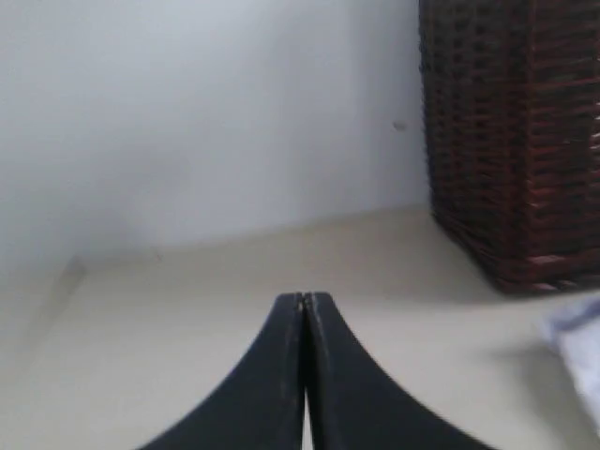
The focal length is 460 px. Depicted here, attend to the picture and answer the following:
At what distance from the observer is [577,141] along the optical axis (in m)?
0.407

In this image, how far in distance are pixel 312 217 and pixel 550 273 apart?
0.350m

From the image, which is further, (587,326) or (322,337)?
(587,326)

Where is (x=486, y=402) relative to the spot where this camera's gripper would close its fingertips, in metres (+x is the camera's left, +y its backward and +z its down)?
(-0.145, -0.243, 0.123)

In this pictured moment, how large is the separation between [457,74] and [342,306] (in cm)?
27.6

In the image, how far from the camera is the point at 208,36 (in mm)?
612

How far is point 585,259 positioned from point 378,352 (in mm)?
222

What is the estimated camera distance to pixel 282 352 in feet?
0.283

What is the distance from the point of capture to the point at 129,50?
2.015 ft

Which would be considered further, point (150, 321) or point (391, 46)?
point (391, 46)

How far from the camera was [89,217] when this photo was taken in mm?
704

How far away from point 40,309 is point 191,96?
354mm

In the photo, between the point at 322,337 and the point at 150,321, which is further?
the point at 150,321

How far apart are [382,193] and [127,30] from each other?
0.422 metres

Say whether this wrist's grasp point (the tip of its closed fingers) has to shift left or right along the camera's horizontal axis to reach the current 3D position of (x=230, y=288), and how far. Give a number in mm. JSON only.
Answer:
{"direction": "left", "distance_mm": 88}

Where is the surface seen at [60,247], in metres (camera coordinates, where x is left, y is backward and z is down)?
(0.367, -0.720, 0.068)

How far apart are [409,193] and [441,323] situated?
291 millimetres

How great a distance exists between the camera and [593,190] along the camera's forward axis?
425 millimetres

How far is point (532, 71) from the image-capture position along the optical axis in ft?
1.267

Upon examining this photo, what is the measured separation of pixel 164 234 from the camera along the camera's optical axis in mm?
720

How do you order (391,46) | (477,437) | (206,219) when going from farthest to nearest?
(206,219), (391,46), (477,437)

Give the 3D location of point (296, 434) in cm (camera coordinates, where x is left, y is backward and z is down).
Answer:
(0.0, -6.3, 3.1)

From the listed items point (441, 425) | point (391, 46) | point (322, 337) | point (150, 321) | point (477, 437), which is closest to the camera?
point (441, 425)

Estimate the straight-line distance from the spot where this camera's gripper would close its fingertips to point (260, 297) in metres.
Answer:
0.450

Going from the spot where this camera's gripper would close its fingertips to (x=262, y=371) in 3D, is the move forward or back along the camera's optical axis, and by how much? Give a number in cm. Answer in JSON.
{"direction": "back", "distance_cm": 4.0}

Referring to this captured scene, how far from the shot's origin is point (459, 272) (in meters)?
0.535

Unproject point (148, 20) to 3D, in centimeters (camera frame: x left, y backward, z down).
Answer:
(19.3, -60.0, -23.7)
